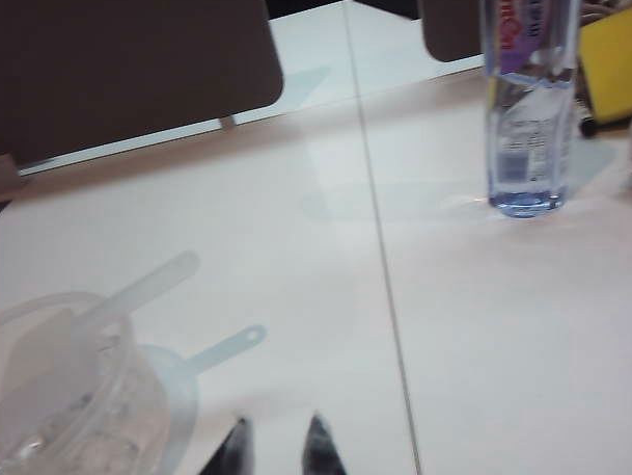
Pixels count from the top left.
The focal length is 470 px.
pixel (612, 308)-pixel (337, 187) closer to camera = pixel (612, 308)
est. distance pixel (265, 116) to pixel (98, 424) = 21.9 inches
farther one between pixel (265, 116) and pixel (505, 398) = pixel (265, 116)
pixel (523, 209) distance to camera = 15.3 inches
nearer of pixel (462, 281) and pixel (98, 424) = pixel (98, 424)
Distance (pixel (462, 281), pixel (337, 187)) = 7.7 inches
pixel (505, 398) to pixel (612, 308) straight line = 3.9 inches
